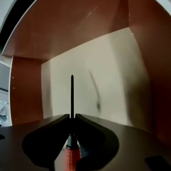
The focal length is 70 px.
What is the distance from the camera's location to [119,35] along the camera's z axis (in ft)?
0.43

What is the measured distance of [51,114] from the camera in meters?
0.20

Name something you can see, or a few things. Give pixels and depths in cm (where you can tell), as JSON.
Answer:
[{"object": "open drawer", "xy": [110, 72], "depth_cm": 14.1}, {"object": "screwdriver", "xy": [71, 162]}]

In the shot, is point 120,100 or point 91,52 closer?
point 120,100

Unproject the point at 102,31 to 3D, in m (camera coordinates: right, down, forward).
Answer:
(0.039, -0.108, 0.130)

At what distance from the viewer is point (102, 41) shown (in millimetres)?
146

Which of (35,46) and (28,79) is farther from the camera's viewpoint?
(28,79)

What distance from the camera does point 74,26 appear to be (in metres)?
0.11

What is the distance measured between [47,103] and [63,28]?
19.9 cm

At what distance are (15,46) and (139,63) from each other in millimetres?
253

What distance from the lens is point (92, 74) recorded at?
155 mm

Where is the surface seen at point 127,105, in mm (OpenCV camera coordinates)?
(75, 37, 128)

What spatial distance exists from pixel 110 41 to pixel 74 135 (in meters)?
0.18

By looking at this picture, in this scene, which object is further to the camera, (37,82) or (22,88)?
(37,82)

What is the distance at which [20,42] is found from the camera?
4.02 inches

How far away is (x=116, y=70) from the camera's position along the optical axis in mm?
137

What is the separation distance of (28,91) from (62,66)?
12.2 cm

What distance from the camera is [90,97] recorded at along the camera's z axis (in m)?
0.16
